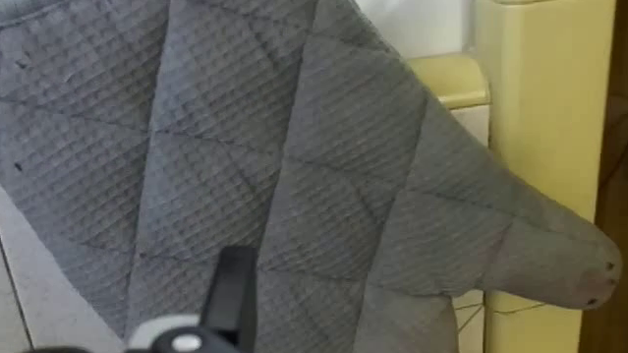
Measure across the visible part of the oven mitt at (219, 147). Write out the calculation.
Real size ≈ 14.7 cm
Edges: (71, 282), (363, 17)
Apparent size = sqrt((363 - 71)^2 + (282 - 17)^2) = 394 px
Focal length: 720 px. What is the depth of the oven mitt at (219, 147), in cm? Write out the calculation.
Depth = focal length * real size / apparent size = 720 * 14.7 / 394 = 26.9 cm
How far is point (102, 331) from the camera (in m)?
0.32
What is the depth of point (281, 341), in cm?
29.6
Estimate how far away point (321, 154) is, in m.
0.27
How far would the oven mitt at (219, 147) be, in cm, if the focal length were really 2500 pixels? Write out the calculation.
Depth = focal length * real size / apparent size = 2500 * 14.7 / 394 = 93.3 cm
